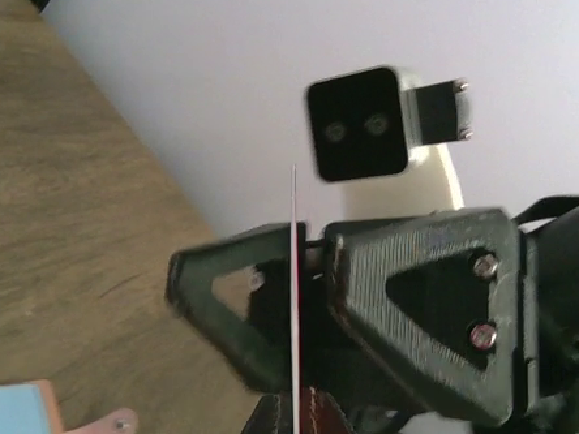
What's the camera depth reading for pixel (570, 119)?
Around 0.576 m.
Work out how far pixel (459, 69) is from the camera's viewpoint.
It's about 0.603 m away.
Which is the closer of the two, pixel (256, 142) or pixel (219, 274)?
That's pixel (219, 274).
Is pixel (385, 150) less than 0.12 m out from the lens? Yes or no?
no
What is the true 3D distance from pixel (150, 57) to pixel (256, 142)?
Somewhere around 0.196 m.
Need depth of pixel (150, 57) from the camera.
Approximately 0.729 m.
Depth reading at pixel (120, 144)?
Roughly 0.649 m.
